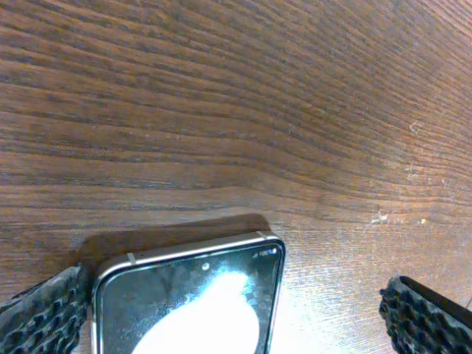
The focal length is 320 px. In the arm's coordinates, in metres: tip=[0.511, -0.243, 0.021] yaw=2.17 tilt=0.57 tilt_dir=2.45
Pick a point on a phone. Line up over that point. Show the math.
Phone: at (186, 295)
Where the gripper would land: (210, 259)
Offset right in the picture ≈ -0.009 m
Offset up in the picture ≈ -0.012 m
Picture right, in the arm's axes = (cos(yaw), sin(yaw)) = (cos(2.17), sin(2.17)) = (-0.564, 0.826)
Picture up, in the arm's axes = (-sin(yaw), cos(yaw)) = (-0.826, -0.564)
Move = offset right · picture right + offset up · picture up = -0.009 · (-0.564, 0.826) + (-0.012) · (-0.826, -0.564) = (0.015, -0.001) m
Target = tip + move = (0.511, -0.243) + (0.015, -0.001) = (0.526, -0.244) m
Distance to move = √(0.015² + (-0.001)²) = 0.015 m
Lined up before the move (within 0.02 m)? 0.015 < 0.02, so yes
